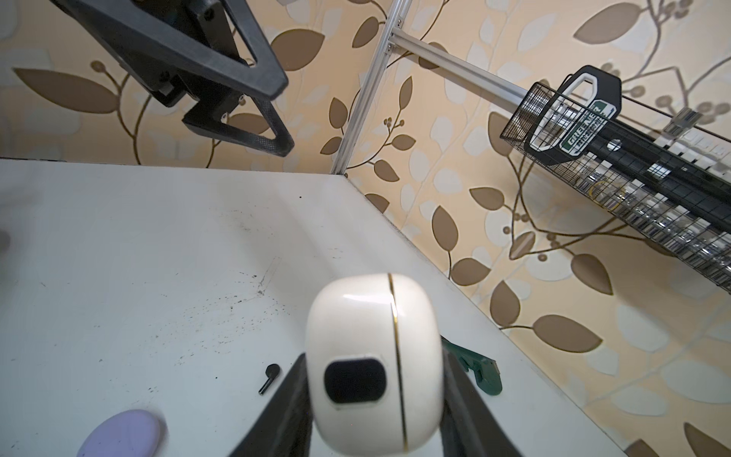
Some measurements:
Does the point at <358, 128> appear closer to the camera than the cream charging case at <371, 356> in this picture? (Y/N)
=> N.
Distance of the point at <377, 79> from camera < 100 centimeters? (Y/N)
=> Y.
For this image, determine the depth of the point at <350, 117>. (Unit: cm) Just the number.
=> 84.5
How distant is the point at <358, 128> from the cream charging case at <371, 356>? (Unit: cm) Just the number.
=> 84.9
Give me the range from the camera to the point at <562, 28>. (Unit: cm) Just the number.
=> 50.8
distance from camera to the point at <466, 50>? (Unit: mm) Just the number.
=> 628
